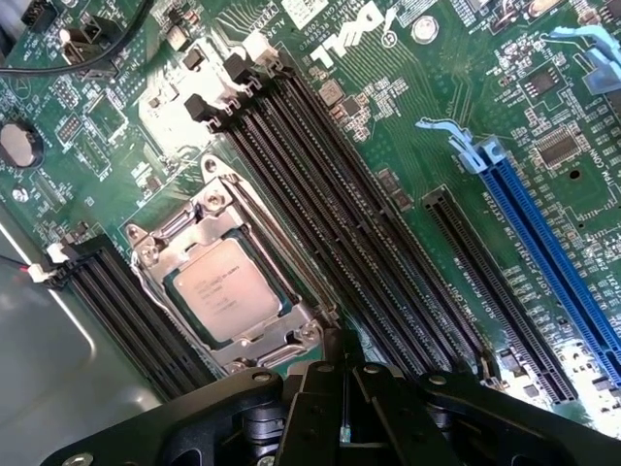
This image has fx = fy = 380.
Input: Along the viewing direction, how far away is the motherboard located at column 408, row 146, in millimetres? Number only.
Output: 135
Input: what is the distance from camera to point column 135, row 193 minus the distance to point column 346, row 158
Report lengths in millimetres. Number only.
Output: 37
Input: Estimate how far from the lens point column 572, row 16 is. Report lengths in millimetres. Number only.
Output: 110
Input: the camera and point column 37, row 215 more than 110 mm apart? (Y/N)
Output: Y.
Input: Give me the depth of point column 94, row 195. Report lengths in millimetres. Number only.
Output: 184
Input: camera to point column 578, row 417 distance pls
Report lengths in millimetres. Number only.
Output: 148
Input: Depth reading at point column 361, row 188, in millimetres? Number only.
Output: 140
